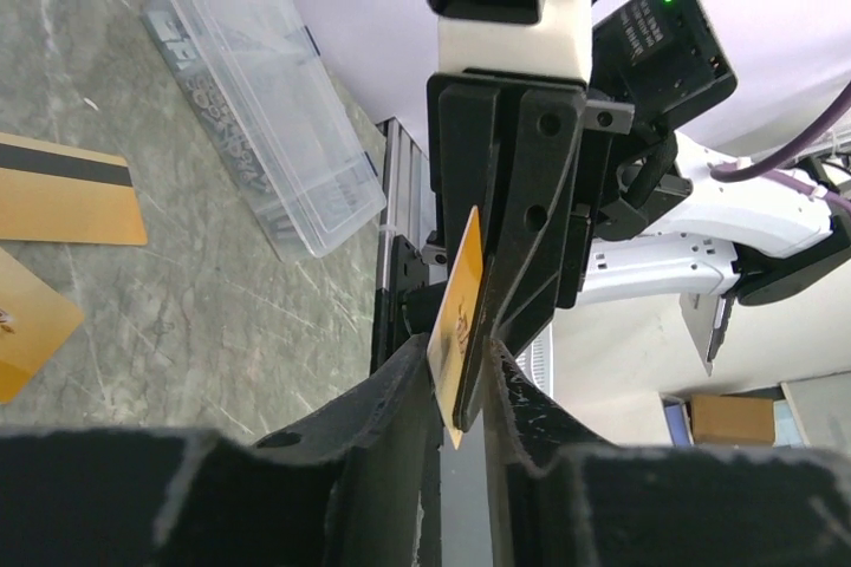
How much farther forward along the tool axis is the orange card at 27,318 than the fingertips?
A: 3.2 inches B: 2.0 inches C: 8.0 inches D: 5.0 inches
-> B
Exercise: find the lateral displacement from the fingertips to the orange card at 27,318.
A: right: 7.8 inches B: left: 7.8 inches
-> B
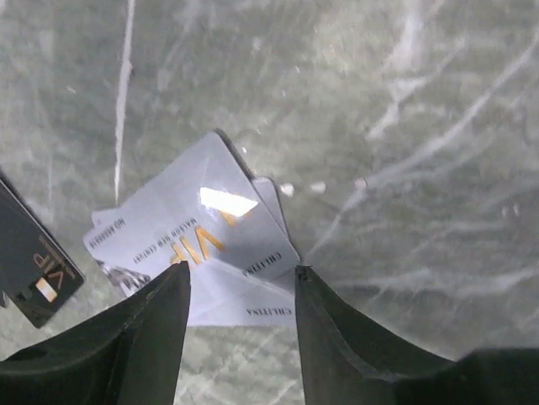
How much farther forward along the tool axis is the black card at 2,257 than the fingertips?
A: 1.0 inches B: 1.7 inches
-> B
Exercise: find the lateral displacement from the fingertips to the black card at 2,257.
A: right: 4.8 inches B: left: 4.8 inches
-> B
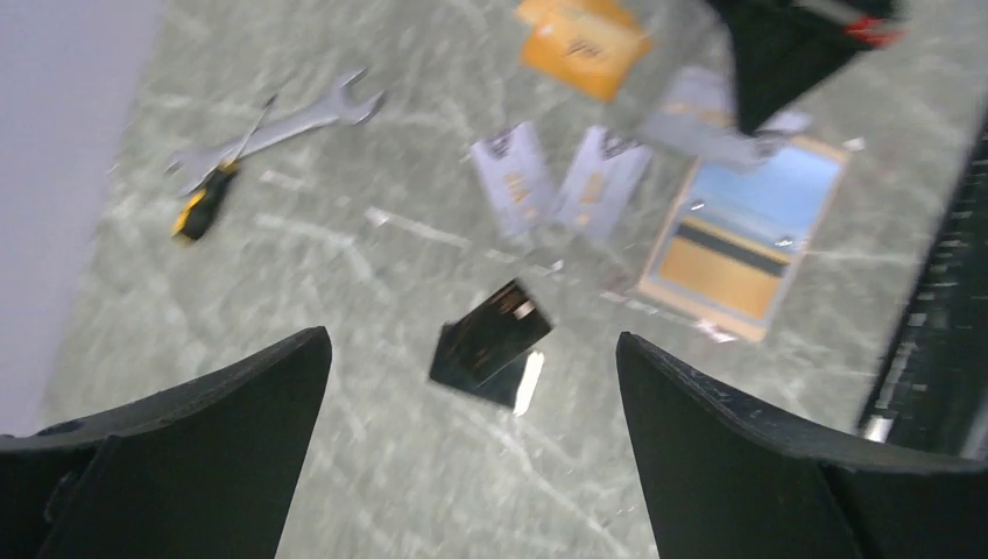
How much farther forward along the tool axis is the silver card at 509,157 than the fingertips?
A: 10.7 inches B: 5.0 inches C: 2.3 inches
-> A
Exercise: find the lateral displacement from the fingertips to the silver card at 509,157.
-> right: 0.7 inches
